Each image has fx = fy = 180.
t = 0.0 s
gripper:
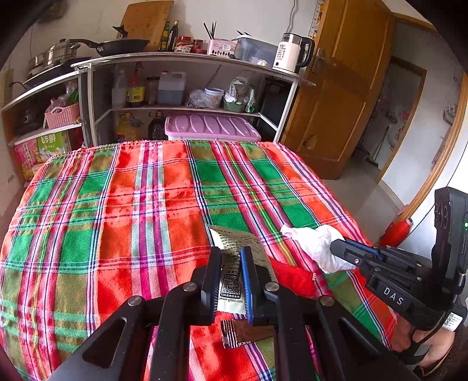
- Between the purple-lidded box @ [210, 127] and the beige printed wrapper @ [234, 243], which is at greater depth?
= purple-lidded box
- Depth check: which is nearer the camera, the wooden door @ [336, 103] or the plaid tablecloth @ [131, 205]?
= plaid tablecloth
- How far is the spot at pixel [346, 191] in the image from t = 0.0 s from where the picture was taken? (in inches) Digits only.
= 58.1
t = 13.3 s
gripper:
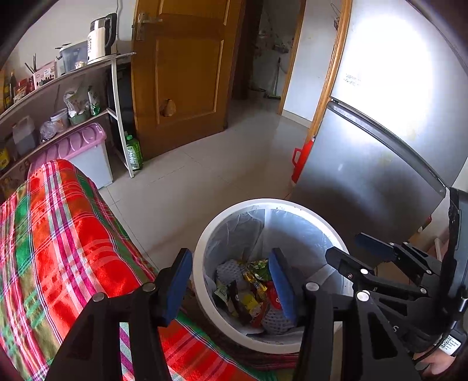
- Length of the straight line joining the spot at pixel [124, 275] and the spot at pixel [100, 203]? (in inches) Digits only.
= 9.1
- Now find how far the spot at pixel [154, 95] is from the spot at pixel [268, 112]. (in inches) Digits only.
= 70.3
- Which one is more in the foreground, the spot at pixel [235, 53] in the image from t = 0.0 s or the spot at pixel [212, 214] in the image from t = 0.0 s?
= spot at pixel [212, 214] in the image from t = 0.0 s
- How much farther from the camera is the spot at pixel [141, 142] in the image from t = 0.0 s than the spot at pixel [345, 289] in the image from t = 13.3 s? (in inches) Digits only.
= 3.5
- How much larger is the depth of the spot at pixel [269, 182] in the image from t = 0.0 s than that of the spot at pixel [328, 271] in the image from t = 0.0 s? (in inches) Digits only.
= 5.1
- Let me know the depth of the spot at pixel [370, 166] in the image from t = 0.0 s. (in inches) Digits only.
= 97.3
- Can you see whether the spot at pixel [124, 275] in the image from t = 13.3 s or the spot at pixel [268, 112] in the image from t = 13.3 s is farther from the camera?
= spot at pixel [268, 112] in the image from t = 13.3 s
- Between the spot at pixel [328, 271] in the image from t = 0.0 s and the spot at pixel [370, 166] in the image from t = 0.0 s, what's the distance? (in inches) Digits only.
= 133.5
